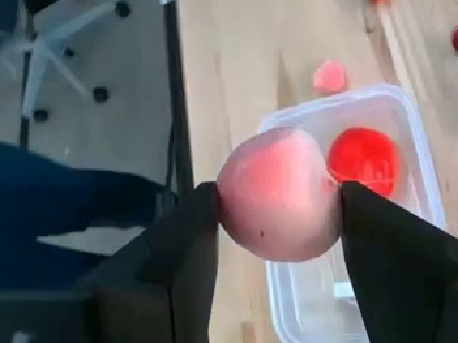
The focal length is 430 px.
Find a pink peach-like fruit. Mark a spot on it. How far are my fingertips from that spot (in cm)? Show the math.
Where the fingertips would meet: at (284, 200), depth ≈ 10.9 cm
Pink peach-like fruit: at (275, 202), depth ≈ 9.5 cm
Forward = object depth - fingertip depth = 9.5 - 10.9 = -1.4 cm
Right of the fingertips ≈ -0.3 cm
Down from the fingertips ≈ -0.2 cm
Total distance = √(forward² + right² + down²) = √((-1.4)² + (-0.3)² + (-0.2)²) = 1.4 cm
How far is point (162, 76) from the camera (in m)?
1.622
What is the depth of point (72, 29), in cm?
185.1
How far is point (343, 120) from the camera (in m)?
0.374
